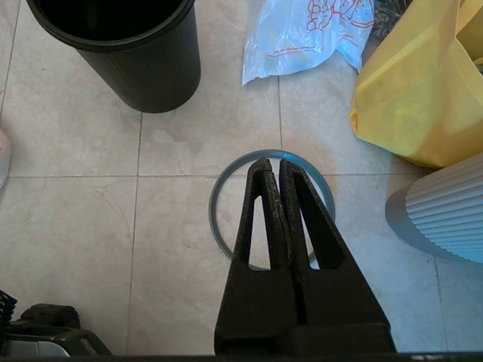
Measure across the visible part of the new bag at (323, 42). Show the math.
True span ~ 25.6 cm
Endpoints: (246, 42), (367, 42)
Span in pixels = 367 - 246 = 121 px
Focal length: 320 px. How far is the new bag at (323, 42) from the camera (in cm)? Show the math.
Depth = focal length * true span / span in pixels = 320 * 25.6 / 121 = 67.7 cm
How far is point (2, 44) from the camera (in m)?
0.74
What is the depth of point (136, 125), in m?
0.70
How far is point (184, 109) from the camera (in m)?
0.71
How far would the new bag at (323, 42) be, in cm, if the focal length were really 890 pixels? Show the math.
Depth = focal length * true span / span in pixels = 890 * 25.6 / 121 = 188.3 cm
